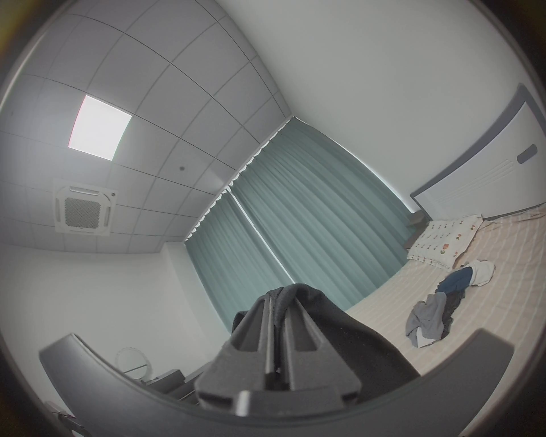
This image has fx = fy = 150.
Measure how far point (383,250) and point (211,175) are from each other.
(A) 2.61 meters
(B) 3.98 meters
A
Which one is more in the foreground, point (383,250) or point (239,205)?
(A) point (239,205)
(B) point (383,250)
B
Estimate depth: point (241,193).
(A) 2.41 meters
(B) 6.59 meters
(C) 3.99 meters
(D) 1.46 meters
A
